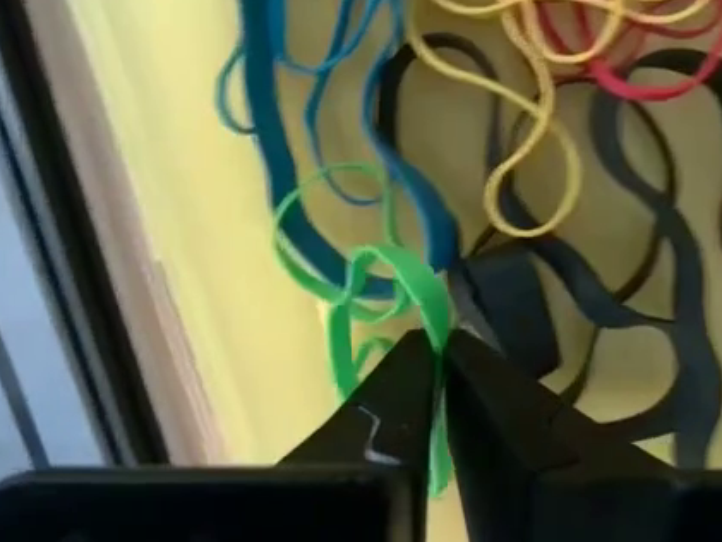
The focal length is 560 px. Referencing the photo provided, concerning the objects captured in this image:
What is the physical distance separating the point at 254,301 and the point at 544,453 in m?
0.17

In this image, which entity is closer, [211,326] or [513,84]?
[513,84]

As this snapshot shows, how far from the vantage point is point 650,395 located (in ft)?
0.60

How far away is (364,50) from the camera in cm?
17.6

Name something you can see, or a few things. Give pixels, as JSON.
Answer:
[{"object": "green rubber band", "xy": [388, 309]}]

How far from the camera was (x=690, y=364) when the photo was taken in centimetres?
16.8

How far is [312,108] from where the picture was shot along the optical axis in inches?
7.38

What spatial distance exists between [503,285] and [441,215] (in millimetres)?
29

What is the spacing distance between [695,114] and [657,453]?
11.1 centimetres

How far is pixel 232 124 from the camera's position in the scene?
19.3 cm

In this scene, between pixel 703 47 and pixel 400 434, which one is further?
pixel 703 47

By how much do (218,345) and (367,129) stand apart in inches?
4.43

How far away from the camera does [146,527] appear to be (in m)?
0.04

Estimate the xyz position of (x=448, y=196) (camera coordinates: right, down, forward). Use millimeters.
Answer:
(29, -25, 182)

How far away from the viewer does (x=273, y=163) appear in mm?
184

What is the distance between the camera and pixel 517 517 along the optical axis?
6.4 cm

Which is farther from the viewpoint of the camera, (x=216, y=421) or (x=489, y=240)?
(x=216, y=421)

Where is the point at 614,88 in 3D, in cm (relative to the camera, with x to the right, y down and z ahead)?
(6.9, -5.0, 14.5)
